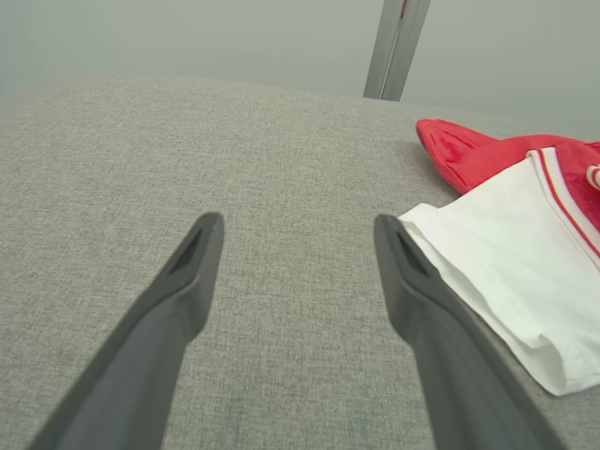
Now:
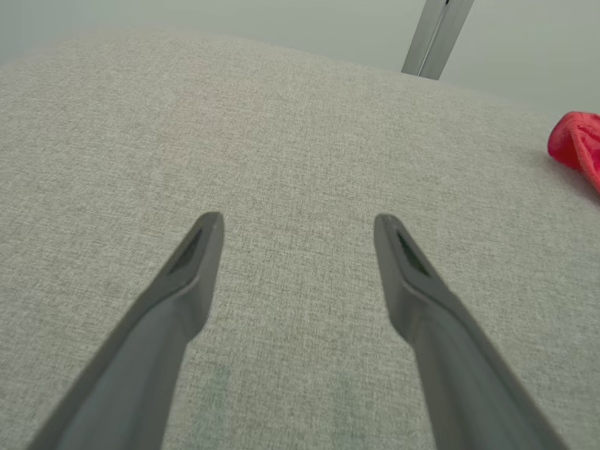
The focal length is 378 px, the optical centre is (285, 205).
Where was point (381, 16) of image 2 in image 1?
[338, 41]
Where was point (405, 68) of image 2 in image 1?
[366, 92]
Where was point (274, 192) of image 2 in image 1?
[230, 236]
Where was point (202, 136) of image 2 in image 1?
[157, 184]
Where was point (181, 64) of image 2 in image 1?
[137, 111]
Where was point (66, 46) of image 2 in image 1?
[20, 104]
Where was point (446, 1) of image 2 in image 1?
[398, 22]
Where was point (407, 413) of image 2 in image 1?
out of view
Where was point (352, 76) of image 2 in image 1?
[308, 107]
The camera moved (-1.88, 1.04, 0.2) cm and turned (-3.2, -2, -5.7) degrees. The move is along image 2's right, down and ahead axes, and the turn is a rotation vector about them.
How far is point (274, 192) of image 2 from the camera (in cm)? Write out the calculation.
In image 1: (230, 236)
Lens distortion: small
Without the rotation = (230, 236) rotated by (3.2, 2, 5.7) degrees = (242, 210)
Disparity in x = 242 - 274 = -32 px
Pixels from centre = 242 - 285 = -43 px
Depth = (focal length * move right - pixels from centre * move ahead) / disparity = (378 * (-1.88) - (-43) * 0.2) / (-32) = (-710.64 - (-8.6)) / (-32) = -702.04 / (-32) = 21.9 cm
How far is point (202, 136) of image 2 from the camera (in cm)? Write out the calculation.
In image 1: (157, 184)
Lens distortion: small
Without the rotation = (157, 184) rotated by (3.2, 2, 5.7) degrees = (175, 151)
Disparity in x = 175 - 202 = -27 px
Pixels from centre = 175 - 285 = -110 px
Depth = (focal length * move right - pixels from centre * move ahead) / disparity = (378 * (-1.88) - (-110) * 0.2) / (-27) = (-710.64 - (-22)) / (-27) = -688.64 / (-27) = 25.5 cm
